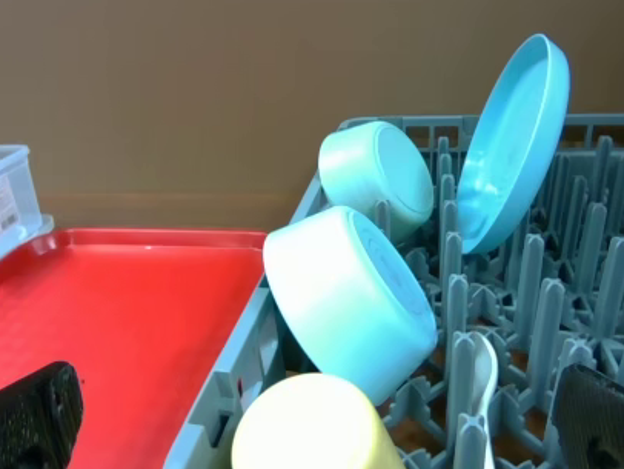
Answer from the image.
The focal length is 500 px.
Required end-effector translation to the yellow cup seen at (311, 437)? -> 0.3 cm left, 7.9 cm down and 5.6 cm forward to reach the yellow cup seen at (311, 437).
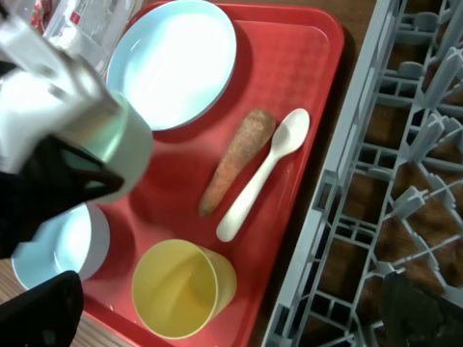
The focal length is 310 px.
Required end-effector translation to the light-blue plate seen at (171, 66)? -> 8.2 cm left, 2.7 cm up and 36.0 cm forward to reach the light-blue plate seen at (171, 66).
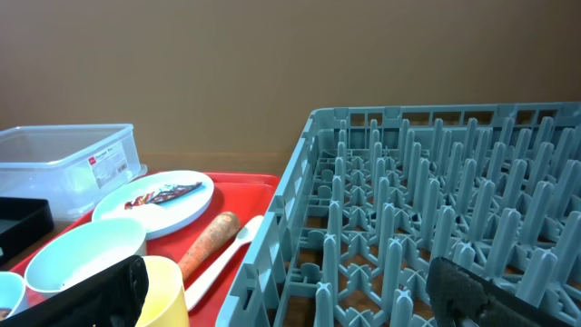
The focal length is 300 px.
Required end-effector translation to the yellow cup seen at (164, 312)? -> 8.6 cm left, 10.8 cm down and 7.0 cm forward to reach the yellow cup seen at (164, 312).
